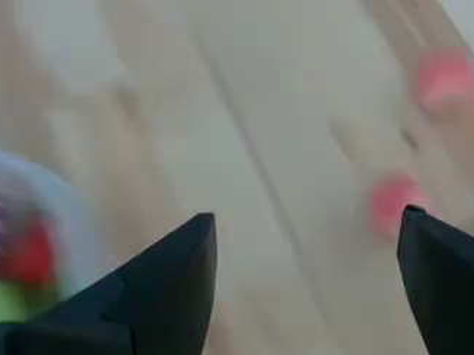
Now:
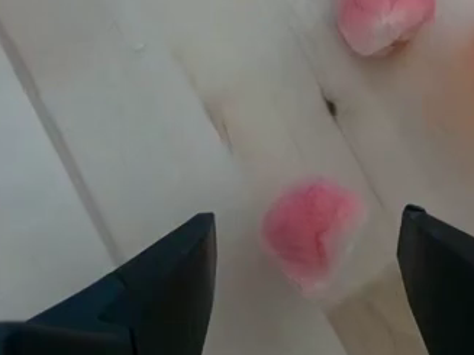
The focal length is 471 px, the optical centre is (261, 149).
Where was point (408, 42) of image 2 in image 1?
[456, 105]
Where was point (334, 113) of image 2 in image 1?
[412, 144]
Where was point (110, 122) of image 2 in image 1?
[281, 141]
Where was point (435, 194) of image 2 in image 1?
[471, 194]
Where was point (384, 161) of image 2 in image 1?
[440, 173]
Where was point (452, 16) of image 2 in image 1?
out of view
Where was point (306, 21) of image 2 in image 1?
[395, 89]
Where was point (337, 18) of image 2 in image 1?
[413, 89]
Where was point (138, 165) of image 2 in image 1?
[296, 166]
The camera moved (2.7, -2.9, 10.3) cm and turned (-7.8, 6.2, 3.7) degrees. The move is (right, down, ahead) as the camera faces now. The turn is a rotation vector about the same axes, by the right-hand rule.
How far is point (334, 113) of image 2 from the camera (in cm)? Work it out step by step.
In image 1: (412, 144)
Lens distortion: small
Corrected for the turn = (412, 144) rotated by (7.8, -6.2, -3.7) degrees = (356, 72)
Parallax in y = 72 - 113 = -41 px
Pixels from centre = 72 - 149 = -77 px
Depth = (focal length * move down - pixels from centre * move ahead) / parallax = (471 * (-2.9) - (-77) * 10.3) / (-41) = (-1365.9 - (-793.1)) / (-41) = -572.8 / (-41) = 14.0 cm
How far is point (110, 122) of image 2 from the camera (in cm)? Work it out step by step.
In image 1: (281, 141)
Lens distortion: small
Corrected for the turn = (281, 141) rotated by (7.8, -6.2, -3.7) degrees = (227, 77)
Parallax in x = 227 - 110 = 117 px
Pixels from centre = 227 - 261 = -34 px
Depth = (focal length * move right - pixels from centre * move ahead) / parallax = (471 * 2.7 - (-34) * 10.3) / 117 = (1271.7 - (-350.2)) / 117 = 1621.9 / 117 = 13.9 cm
